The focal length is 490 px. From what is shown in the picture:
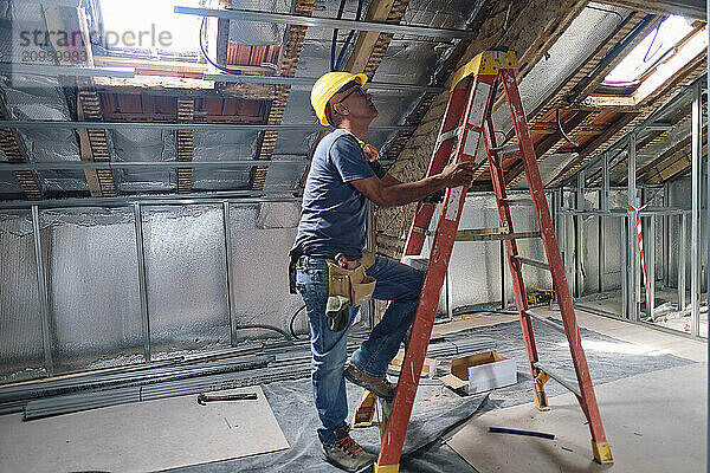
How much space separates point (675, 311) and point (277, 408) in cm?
392

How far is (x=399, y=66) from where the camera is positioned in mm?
3096

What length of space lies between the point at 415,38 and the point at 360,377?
1962mm

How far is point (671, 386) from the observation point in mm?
2875

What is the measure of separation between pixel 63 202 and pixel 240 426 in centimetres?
208

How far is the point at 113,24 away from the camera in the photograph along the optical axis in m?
2.61

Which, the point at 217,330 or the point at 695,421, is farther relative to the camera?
the point at 217,330

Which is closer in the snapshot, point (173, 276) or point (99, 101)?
point (99, 101)

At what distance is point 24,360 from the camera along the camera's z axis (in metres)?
3.46

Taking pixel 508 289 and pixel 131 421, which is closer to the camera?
pixel 131 421

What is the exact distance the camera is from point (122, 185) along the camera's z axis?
360 centimetres

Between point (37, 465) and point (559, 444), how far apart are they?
240cm

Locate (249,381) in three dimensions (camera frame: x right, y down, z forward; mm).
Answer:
(-691, 945, 3207)

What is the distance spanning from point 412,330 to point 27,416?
2.36 meters

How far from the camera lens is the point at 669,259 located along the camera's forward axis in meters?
5.89

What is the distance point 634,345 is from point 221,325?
319cm

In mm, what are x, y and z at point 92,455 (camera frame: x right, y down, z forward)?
(-1254, 1050, 2354)

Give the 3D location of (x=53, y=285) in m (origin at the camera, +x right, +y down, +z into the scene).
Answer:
(-2.14, 0.35, 3.50)

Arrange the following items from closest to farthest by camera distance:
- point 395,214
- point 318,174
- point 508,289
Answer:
point 318,174 < point 395,214 < point 508,289

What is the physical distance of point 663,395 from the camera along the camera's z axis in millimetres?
2750

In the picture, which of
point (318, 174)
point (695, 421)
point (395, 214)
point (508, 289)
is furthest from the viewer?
point (508, 289)

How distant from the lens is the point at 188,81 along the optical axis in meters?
2.80

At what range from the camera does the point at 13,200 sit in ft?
11.0
